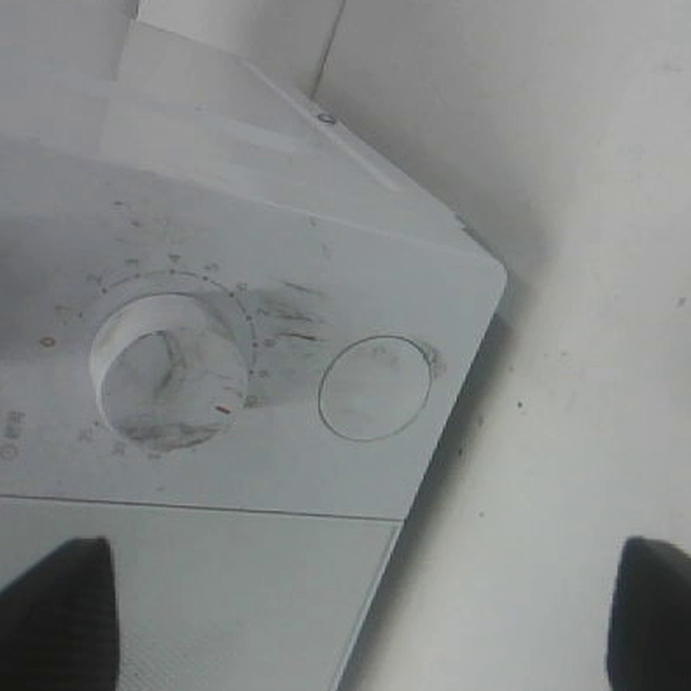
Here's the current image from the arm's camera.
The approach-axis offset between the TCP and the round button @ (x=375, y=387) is 0.137 meters.
